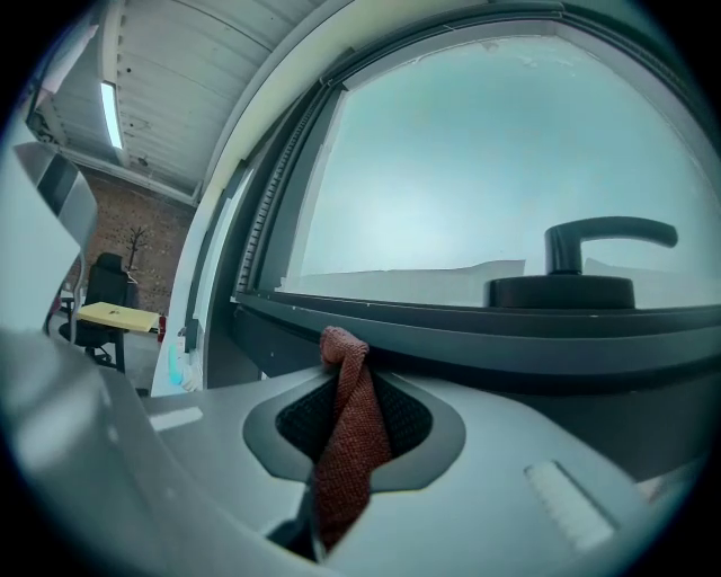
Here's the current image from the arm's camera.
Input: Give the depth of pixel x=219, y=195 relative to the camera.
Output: around 208 centimetres
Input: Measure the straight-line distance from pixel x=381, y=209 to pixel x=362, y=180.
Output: around 9 centimetres
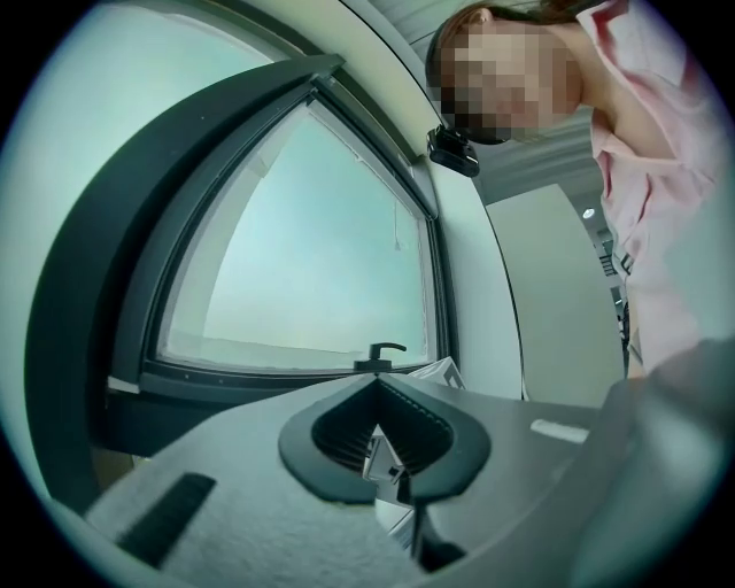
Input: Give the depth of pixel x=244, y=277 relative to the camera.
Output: around 26 centimetres
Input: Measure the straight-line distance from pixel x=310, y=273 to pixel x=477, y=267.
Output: around 72 centimetres
